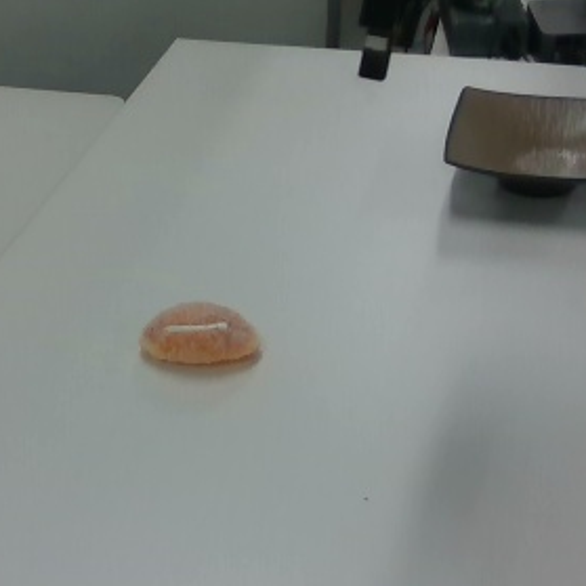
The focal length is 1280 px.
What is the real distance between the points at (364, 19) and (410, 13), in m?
0.120
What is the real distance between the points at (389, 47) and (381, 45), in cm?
0.9
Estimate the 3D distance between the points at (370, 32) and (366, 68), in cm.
2.9
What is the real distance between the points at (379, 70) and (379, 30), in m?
0.038
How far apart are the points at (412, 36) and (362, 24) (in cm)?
12.4
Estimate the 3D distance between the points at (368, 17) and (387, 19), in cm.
1.5
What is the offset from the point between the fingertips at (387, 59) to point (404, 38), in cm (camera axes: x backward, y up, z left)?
-2.9, 2.5, -2.0
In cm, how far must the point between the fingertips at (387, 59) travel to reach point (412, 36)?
4.5
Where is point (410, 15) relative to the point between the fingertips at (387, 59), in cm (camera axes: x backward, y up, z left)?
-1.7, 4.1, -2.3
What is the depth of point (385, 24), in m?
0.961
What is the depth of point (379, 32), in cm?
98.0
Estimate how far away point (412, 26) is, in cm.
106.9
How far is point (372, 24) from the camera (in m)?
0.965
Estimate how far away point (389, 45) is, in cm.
99.2
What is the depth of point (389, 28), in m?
0.961
